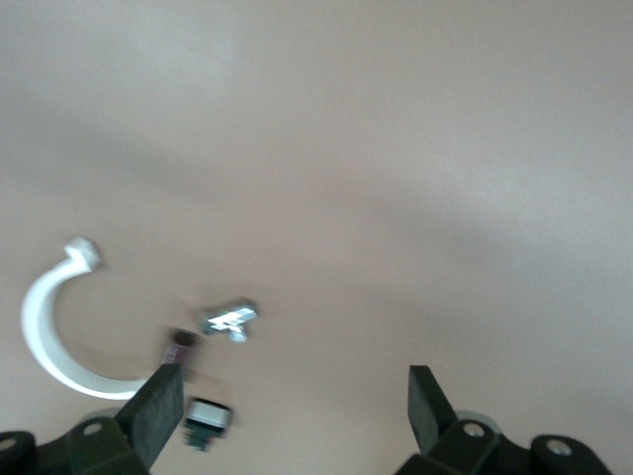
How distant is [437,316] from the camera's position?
42.9 cm

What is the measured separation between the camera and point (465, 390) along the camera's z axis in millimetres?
460

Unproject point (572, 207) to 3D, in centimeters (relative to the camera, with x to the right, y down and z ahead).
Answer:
(26.3, -3.6, 39.6)

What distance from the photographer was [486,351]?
44.4 centimetres

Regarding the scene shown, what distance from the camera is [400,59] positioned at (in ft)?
1.150

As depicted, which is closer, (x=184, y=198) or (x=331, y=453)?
(x=184, y=198)

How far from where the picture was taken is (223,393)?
45.1cm

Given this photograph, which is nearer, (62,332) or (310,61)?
(310,61)

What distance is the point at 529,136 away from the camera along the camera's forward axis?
0.374 m

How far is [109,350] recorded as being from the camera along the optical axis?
0.430 m

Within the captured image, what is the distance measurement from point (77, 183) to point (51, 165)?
28 mm

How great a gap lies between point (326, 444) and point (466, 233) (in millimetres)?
310

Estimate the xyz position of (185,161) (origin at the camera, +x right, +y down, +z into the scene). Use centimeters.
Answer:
(-13.1, -7.8, 37.2)

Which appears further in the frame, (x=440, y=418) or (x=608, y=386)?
(x=608, y=386)

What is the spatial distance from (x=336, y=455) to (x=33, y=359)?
377mm

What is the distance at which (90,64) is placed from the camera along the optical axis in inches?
13.57

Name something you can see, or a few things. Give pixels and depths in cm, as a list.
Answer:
- white hook (49,332): 41.8 cm

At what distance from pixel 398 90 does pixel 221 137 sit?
0.568ft
